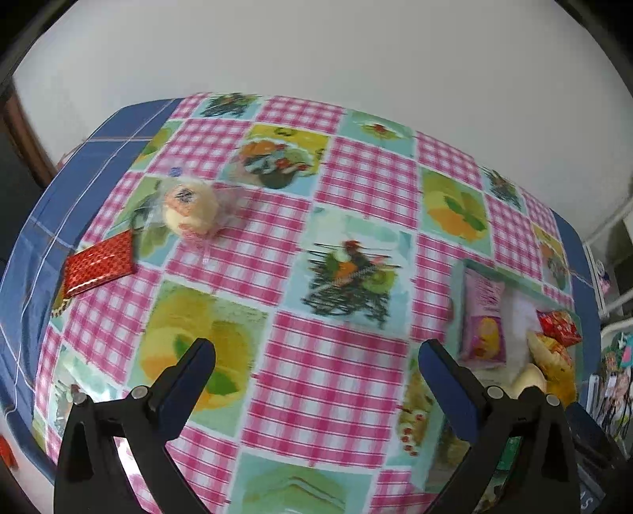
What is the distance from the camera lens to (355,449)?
0.530ft

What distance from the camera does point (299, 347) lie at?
0.20 m

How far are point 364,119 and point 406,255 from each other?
234 millimetres

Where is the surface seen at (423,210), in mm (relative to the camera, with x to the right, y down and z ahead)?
(130, -74, 267)

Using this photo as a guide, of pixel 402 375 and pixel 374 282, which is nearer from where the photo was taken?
pixel 402 375

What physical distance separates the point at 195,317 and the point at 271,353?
7.6cm

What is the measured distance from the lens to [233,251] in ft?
0.74

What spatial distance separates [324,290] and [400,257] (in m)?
0.09

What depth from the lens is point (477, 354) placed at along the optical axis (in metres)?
0.17

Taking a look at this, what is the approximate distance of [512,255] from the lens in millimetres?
260

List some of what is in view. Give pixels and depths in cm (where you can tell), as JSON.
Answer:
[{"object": "tray", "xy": [459, 277], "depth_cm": 21.2}, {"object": "flat red packet", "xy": [99, 263]}, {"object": "wrapped round bun", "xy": [190, 210], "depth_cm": 19.4}]

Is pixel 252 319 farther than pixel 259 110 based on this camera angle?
No

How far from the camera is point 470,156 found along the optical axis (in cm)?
33.0

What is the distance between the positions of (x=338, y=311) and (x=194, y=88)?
484 mm

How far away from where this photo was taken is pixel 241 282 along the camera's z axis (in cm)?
21.4

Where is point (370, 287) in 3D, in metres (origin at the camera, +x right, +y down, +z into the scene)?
(0.052, 0.015, 0.225)

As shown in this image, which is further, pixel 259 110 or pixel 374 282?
pixel 259 110

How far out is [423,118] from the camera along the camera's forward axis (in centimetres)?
31.2
